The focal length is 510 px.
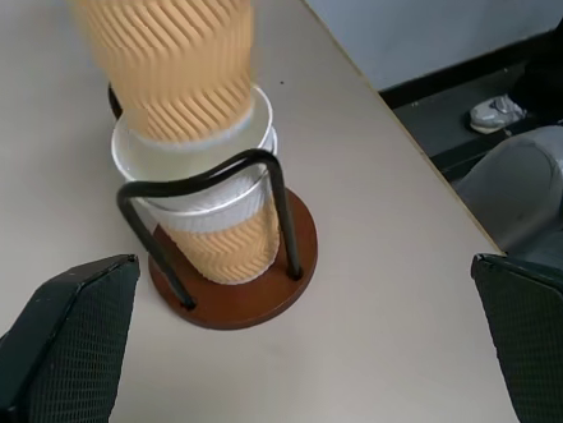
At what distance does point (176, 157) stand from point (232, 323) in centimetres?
12.2

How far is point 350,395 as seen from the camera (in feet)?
0.850

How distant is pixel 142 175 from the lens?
20.9cm

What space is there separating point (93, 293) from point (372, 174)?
276 mm

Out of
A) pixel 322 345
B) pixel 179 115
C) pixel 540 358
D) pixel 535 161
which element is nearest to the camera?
pixel 540 358

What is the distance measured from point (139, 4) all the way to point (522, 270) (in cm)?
11.1

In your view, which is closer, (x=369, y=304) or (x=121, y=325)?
(x=121, y=325)

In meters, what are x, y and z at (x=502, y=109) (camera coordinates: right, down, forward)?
(0.521, -0.241, 1.230)

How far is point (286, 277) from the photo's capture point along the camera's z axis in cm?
29.0

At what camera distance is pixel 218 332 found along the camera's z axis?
11.12 inches

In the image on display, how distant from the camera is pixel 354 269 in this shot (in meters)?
0.299

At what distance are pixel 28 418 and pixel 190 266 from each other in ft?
0.797

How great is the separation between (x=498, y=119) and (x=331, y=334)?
110.7 centimetres

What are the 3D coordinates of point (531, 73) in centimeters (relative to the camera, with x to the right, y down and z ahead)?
(55.9, -30.8, 116.8)

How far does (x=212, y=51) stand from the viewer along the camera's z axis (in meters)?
0.153

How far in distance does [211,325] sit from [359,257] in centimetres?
9.6

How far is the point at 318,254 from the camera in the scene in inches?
12.05

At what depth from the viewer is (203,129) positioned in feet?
0.592

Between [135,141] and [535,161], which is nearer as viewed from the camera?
[135,141]

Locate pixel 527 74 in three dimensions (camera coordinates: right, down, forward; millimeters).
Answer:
(559, -310, 1185)

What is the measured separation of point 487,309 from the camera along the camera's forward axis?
4.05 inches

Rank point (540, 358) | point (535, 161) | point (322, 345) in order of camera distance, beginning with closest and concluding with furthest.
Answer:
point (540, 358)
point (322, 345)
point (535, 161)

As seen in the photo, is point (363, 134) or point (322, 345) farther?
point (363, 134)
